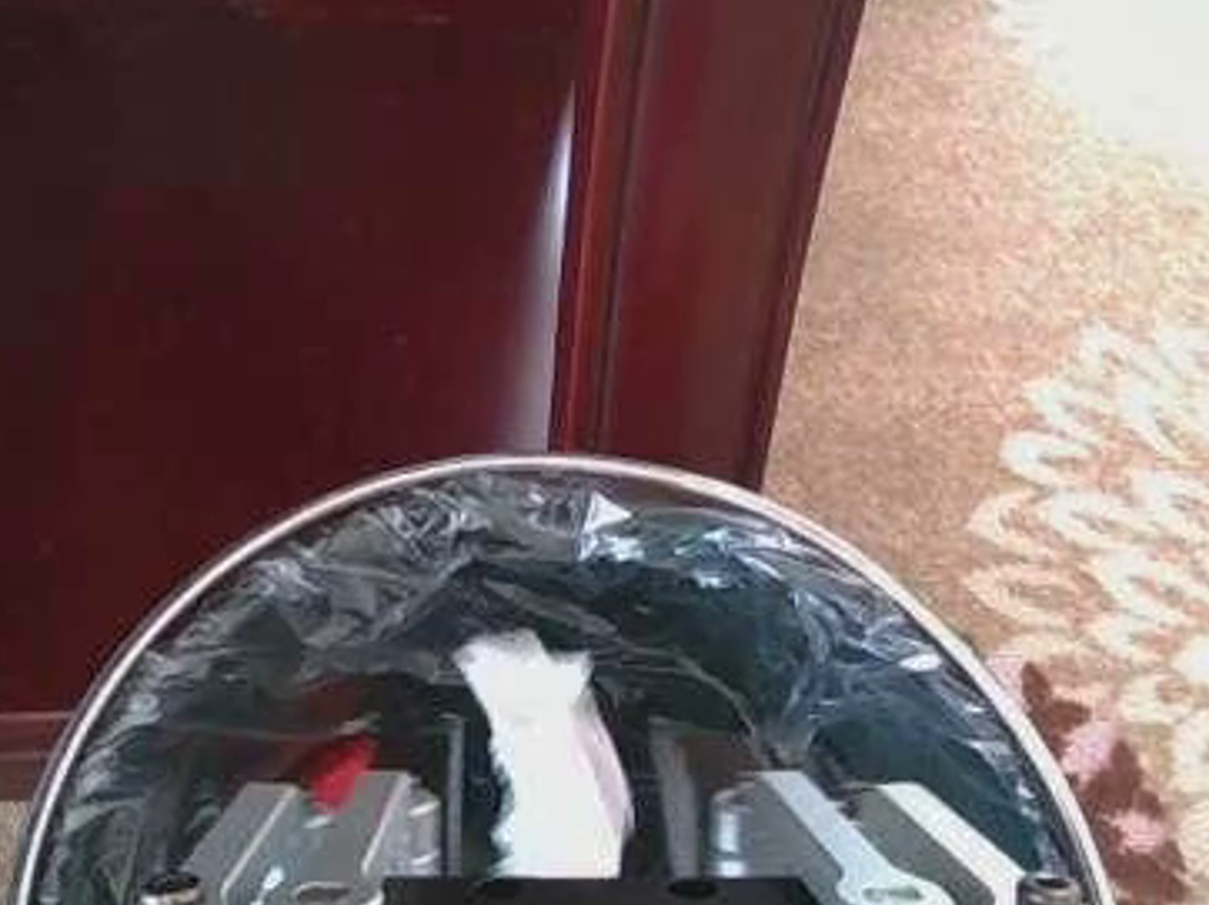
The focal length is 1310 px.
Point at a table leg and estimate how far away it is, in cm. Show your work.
Pixel: (733, 55)
Opposite edges: (595, 17), (848, 68)
Size in pixels = √((848 − 595)² + (68 − 17)²) = 258 px
Real size ≈ 7.0 cm
Distance = focal length × real size ÷ size in pixels = 1310 × 7.0 ÷ 258 = 35.5 cm
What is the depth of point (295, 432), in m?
0.590
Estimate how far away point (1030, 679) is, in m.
0.631
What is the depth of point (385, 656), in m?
0.337
